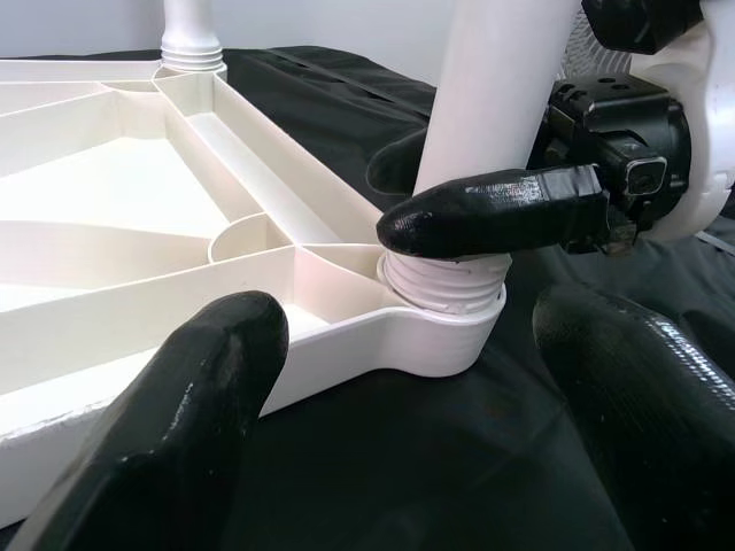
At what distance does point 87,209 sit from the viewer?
0.242m

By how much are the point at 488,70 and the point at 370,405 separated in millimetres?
118

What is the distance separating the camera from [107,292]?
0.145m

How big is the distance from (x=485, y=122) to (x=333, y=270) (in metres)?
0.076

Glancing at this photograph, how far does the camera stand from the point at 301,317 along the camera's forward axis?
190 millimetres

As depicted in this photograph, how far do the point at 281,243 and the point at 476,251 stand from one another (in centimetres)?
8.6

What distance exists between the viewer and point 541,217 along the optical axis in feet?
0.437

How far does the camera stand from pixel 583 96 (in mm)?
147

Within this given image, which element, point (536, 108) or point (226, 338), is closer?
point (226, 338)

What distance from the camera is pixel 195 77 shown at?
36.0 cm

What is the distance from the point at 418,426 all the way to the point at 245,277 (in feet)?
0.271

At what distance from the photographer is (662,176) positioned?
13.2 cm

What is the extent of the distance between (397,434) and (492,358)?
59 mm

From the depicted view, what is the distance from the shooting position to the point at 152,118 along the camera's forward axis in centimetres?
30.6

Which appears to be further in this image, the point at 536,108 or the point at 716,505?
the point at 536,108

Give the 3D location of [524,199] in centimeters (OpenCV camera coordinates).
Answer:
(4.2, -2.1, 13.1)

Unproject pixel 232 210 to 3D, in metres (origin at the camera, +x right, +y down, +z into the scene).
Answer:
(-0.072, -0.033, 0.239)

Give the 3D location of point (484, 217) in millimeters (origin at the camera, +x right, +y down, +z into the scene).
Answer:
(31, -16, 132)

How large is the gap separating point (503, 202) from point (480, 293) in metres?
0.043

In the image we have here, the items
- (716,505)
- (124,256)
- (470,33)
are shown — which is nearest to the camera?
(716,505)

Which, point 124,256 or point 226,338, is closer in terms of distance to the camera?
point 226,338

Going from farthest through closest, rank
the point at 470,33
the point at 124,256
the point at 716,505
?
the point at 124,256
the point at 470,33
the point at 716,505

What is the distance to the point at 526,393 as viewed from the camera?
0.186m
